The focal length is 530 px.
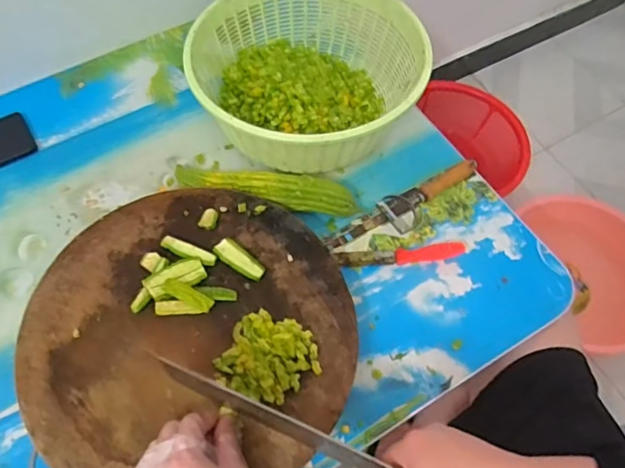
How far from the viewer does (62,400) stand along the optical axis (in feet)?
1.627

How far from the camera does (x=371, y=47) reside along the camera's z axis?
73.3 cm

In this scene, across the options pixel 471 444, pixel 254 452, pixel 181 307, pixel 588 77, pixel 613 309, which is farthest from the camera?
pixel 588 77

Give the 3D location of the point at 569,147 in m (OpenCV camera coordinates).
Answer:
(0.609, -0.206, 1.291)

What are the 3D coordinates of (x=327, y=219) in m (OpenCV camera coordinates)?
(0.018, -0.018, 0.660)

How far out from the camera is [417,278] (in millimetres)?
640

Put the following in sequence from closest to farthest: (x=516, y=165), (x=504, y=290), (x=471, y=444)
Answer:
(x=471, y=444)
(x=504, y=290)
(x=516, y=165)

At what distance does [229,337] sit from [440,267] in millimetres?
271

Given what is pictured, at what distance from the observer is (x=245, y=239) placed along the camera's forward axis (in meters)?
0.592

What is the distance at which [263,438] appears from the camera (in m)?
0.492

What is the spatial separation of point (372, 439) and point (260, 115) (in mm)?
408

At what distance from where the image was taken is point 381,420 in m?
0.556

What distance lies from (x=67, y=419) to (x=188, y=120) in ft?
1.345

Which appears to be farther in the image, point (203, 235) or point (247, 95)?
point (247, 95)

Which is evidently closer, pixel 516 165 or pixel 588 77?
pixel 516 165

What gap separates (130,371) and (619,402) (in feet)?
3.159

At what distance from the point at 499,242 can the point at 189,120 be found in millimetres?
437

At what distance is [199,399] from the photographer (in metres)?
0.503

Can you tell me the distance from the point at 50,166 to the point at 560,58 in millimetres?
1235

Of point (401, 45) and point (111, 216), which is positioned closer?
point (111, 216)

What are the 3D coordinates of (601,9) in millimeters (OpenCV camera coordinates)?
(761, -594, 1446)

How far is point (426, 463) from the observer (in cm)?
37.8

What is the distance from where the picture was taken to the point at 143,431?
1.597ft
